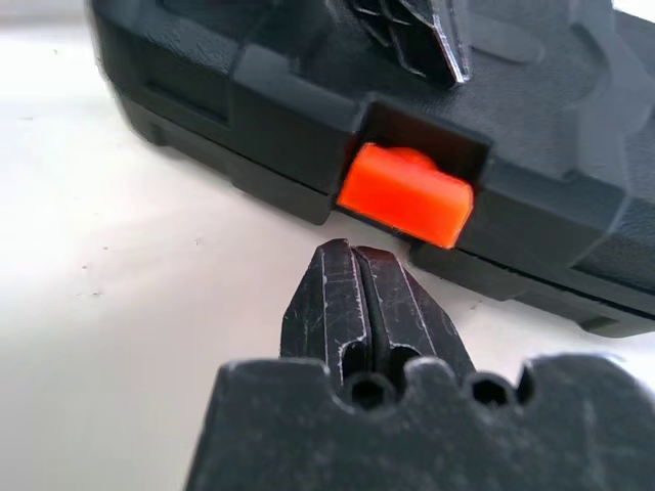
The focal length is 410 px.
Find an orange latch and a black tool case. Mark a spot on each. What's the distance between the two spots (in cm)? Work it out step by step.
Orange latch: at (394, 186), depth ≈ 10.1 cm
Black tool case: at (271, 91), depth ≈ 11.3 cm
Difference across the image ≈ 4.3 cm
Depth difference = 11.3 - 10.1 = 1.2 cm
Distance = sqrt(difference across the image^2 + depth difference^2) = sqrt(4.3^2 + 1.2^2) = 4.5 cm
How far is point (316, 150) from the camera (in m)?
0.120
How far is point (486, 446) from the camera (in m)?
0.042
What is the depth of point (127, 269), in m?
0.140
